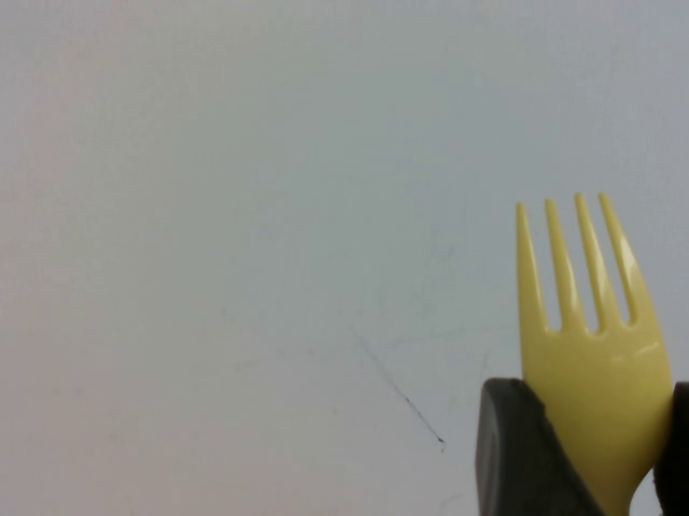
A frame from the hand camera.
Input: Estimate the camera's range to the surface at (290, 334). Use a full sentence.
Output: The surface at (290, 334) lies at roughly 34.9 cm from the camera.
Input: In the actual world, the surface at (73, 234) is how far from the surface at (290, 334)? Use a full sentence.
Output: Between the surface at (73, 234) and the surface at (290, 334), the distance is 12.6 cm.
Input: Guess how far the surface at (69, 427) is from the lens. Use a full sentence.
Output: From the viewpoint of this photo, the surface at (69, 427) is 27.8 cm away.
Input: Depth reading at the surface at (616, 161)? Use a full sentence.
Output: The camera sees the surface at (616, 161) at a depth of 49.0 cm.
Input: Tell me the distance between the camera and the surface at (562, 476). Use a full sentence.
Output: The surface at (562, 476) has a depth from the camera of 7.9 cm.
